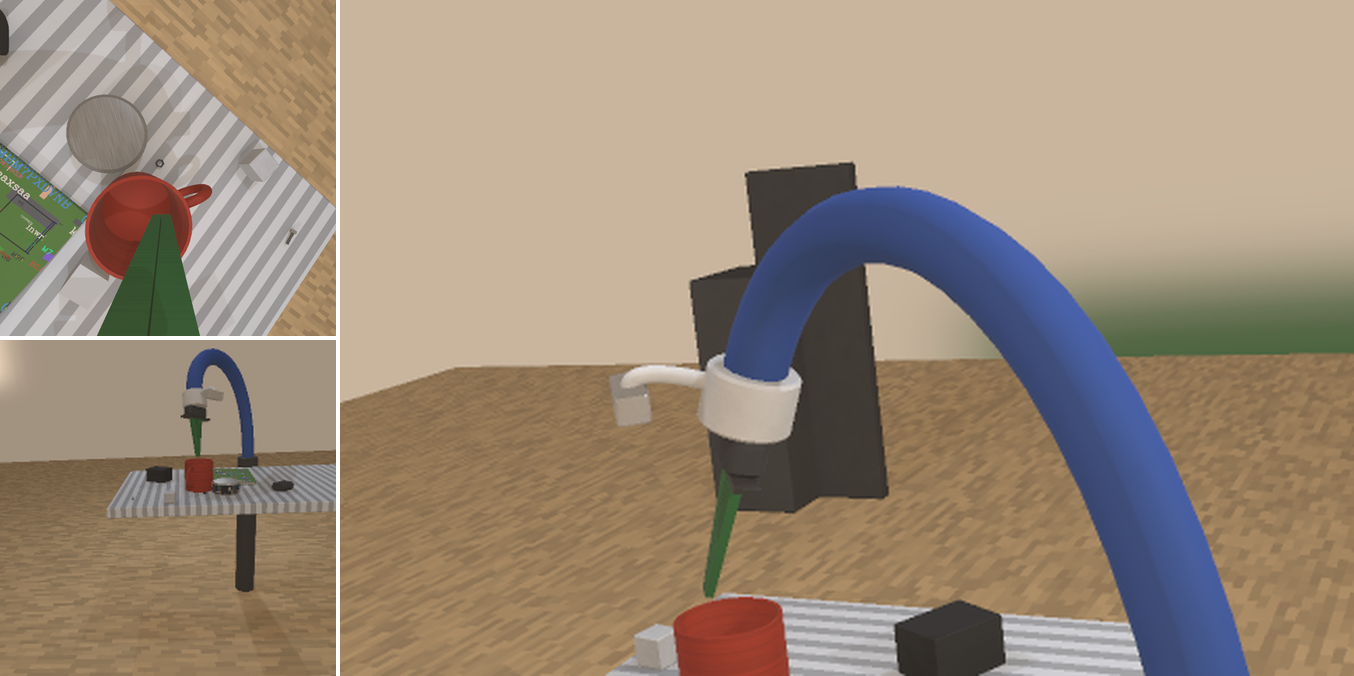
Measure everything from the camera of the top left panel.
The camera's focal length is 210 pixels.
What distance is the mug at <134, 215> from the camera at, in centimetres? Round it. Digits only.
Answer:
26
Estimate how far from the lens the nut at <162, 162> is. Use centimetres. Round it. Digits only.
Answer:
27
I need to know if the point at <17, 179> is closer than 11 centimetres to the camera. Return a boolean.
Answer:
False
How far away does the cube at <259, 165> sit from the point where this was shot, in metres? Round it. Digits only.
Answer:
0.26
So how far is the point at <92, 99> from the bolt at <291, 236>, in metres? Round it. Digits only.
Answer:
0.32
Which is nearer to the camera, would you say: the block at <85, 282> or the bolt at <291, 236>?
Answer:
block
